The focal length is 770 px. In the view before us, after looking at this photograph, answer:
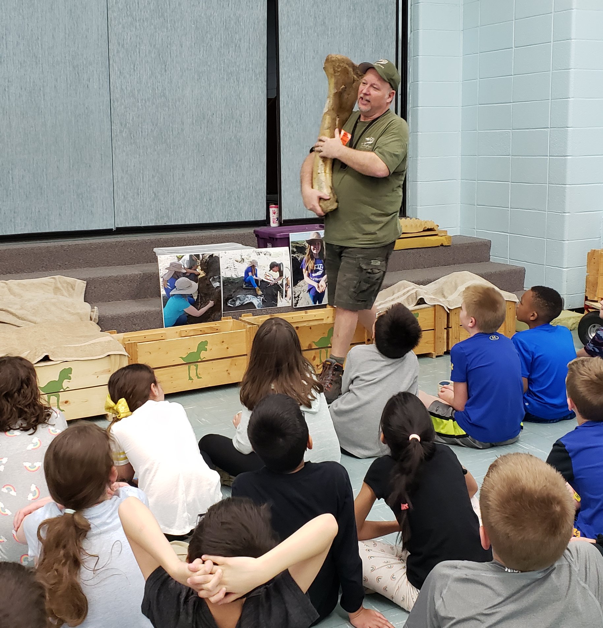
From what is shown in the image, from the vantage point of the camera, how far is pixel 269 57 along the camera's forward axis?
5898 mm

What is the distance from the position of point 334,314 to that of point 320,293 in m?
0.27

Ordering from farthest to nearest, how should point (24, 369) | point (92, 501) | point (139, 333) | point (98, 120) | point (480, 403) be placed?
point (98, 120)
point (139, 333)
point (480, 403)
point (24, 369)
point (92, 501)

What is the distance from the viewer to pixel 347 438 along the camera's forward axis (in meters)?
3.32

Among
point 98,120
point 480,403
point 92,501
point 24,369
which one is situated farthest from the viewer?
point 98,120

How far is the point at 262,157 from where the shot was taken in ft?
19.5

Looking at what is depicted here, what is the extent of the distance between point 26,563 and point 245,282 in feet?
8.45

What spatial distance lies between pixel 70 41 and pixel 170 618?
4.62 meters

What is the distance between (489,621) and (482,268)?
4664mm

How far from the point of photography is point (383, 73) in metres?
3.78

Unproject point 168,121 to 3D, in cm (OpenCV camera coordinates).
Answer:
(-96, -139, 557)

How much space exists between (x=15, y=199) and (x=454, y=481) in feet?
13.4

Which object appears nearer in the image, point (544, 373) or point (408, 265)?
point (544, 373)

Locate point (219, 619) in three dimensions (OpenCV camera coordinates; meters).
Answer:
(-0.14, 0.54, 1.36)

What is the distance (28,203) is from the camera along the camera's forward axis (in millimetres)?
5207

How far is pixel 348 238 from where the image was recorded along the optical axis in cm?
404

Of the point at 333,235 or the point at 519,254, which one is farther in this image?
the point at 519,254

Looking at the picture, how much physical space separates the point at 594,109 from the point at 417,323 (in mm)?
3288

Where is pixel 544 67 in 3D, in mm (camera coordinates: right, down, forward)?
(1759, -1780, 5559)

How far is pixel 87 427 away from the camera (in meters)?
1.75

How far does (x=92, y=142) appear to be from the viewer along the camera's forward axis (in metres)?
5.34

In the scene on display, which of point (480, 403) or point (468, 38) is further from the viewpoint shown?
point (468, 38)

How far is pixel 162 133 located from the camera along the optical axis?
556 cm
